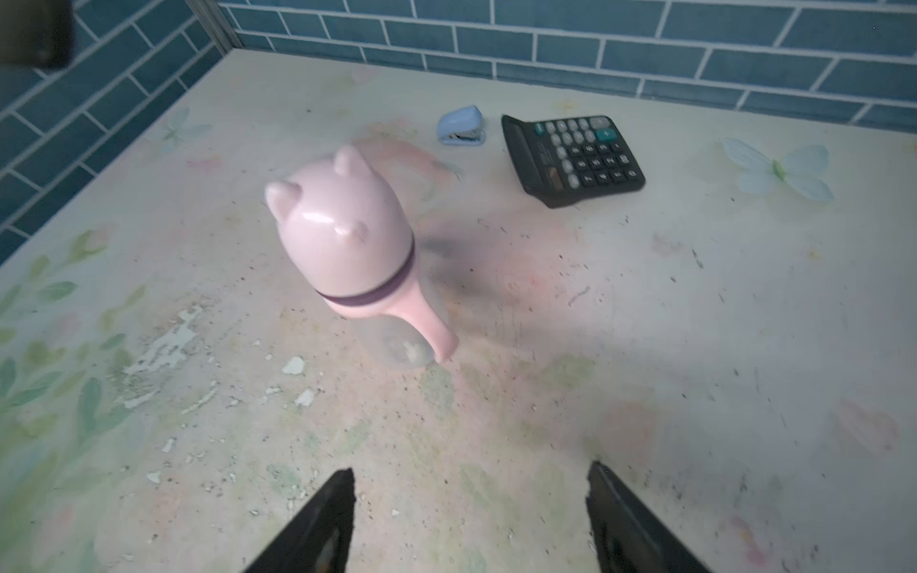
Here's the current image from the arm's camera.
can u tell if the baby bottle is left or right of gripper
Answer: Left.
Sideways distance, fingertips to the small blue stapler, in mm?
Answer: Left: 5 mm.
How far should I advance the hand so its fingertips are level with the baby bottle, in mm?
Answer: 91 mm.
